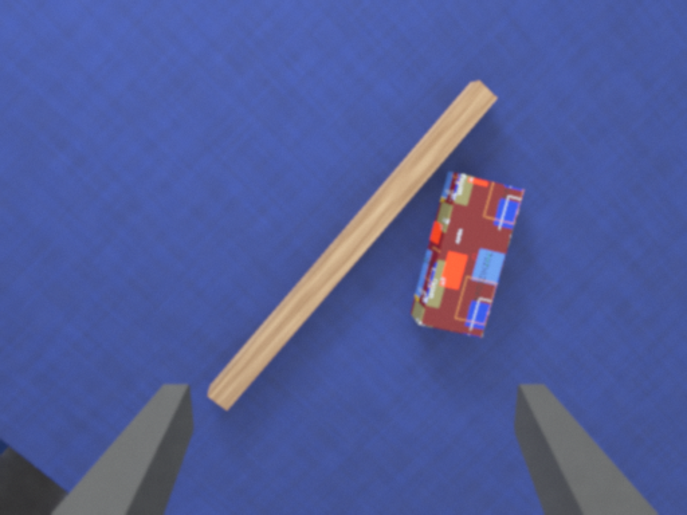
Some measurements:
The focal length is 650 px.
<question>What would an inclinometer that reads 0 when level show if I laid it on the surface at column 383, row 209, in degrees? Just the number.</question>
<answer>0</answer>
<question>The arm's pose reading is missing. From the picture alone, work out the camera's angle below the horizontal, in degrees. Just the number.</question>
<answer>78</answer>
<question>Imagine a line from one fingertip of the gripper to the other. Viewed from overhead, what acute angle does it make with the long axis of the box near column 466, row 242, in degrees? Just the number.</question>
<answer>76</answer>
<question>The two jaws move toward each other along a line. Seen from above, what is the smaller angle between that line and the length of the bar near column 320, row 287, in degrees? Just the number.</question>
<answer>49</answer>
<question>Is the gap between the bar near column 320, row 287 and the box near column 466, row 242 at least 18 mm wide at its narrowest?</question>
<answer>No.</answer>
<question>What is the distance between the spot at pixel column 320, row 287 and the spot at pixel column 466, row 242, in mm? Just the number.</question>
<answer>99</answer>
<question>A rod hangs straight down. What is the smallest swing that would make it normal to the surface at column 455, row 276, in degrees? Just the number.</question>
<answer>0</answer>
